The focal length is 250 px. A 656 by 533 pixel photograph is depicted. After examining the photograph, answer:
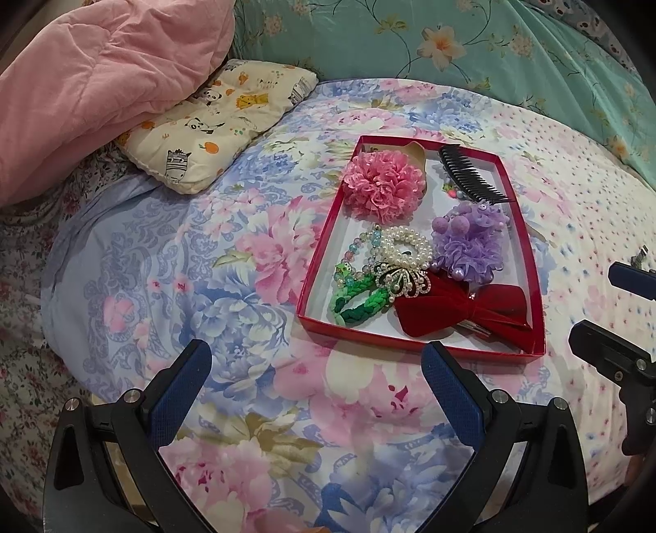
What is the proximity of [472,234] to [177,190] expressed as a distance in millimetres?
399

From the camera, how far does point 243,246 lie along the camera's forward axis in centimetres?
28.0

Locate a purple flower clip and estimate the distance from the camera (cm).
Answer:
[472, 242], 19.5 cm

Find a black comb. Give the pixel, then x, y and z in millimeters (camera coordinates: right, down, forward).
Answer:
(472, 176), at (203, -121, 269)

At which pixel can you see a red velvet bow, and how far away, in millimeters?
(463, 308), 180 millimeters

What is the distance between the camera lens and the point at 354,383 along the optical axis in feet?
0.596

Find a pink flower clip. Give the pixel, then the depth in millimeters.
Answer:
(383, 185), 246 millimeters

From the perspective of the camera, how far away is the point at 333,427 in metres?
0.170

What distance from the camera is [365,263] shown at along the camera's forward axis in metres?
0.243

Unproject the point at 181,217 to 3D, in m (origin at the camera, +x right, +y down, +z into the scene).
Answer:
(-0.199, -0.078, 0.332)

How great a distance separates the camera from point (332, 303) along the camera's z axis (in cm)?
21.3

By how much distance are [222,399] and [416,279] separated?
0.647 ft

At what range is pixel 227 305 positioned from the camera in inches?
9.47

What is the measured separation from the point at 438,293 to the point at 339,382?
10.8cm

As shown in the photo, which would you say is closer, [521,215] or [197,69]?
[521,215]

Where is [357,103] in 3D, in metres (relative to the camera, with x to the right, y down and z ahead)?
(0.087, -0.356, 0.452)

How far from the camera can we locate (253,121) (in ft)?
1.440

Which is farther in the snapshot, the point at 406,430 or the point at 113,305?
the point at 113,305

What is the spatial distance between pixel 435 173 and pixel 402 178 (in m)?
0.103

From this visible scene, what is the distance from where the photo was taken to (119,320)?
0.733 ft

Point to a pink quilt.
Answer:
(94, 82)

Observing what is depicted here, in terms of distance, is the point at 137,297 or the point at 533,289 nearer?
the point at 533,289

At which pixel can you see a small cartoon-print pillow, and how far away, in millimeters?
(217, 123), 400 millimeters
